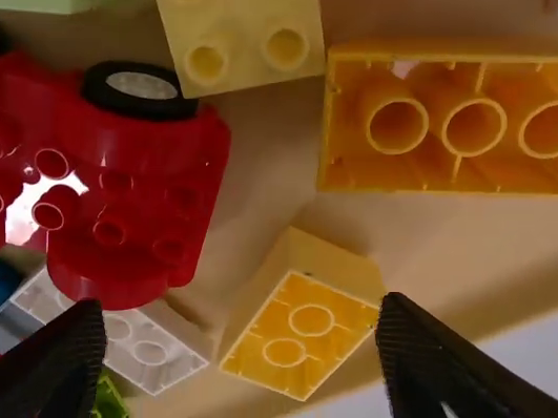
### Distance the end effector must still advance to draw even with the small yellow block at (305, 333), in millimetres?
21 mm

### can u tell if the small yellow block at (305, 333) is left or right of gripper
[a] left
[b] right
[b] right

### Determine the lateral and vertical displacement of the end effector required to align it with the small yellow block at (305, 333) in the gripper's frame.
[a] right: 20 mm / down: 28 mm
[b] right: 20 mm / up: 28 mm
[a] right: 20 mm / down: 28 mm

